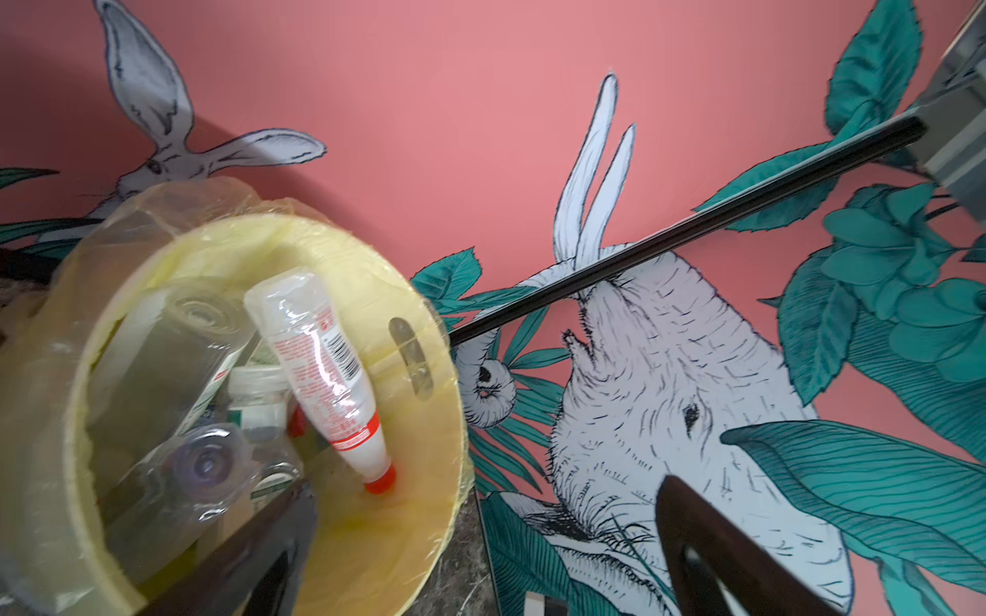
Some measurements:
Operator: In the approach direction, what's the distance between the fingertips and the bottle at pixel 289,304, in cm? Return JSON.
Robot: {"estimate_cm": 15.7}
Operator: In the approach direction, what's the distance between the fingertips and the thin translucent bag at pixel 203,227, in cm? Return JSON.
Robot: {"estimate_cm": 12.9}
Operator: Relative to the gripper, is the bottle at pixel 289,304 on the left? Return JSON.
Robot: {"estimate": true}
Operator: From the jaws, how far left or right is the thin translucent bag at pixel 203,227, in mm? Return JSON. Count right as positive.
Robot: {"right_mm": -159}
